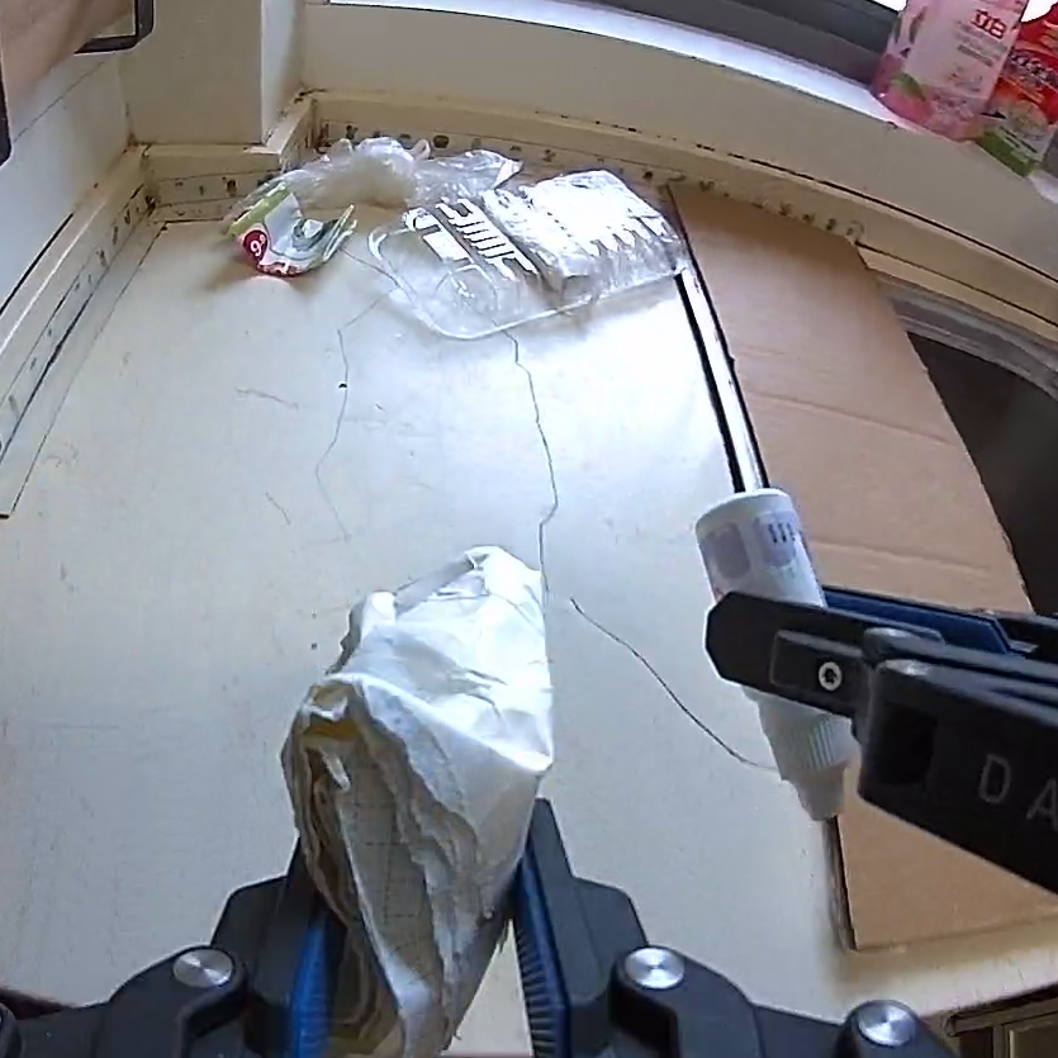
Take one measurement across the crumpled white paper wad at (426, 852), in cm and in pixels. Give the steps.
Physical size ≈ 3.1 cm
Edge pixels: (293, 815), (512, 876)
Size in the image = √((512 - 293)² + (876 - 815)²) = 227 px
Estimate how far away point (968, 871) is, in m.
0.267
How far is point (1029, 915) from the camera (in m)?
0.256
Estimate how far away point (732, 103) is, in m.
0.476
